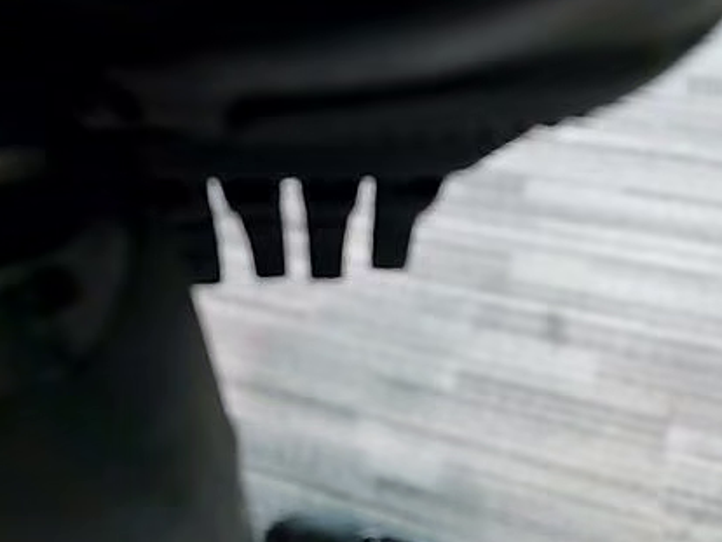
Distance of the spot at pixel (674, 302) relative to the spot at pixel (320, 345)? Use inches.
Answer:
15.7 inches
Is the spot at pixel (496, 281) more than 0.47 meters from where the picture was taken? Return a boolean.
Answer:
true
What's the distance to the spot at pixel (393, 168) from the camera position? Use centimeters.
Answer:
7.3 centimeters
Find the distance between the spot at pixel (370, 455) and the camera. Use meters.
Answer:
0.575 meters
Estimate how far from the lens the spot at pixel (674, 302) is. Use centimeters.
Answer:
60.8 centimeters
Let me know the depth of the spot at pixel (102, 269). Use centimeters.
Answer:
6.1 centimeters
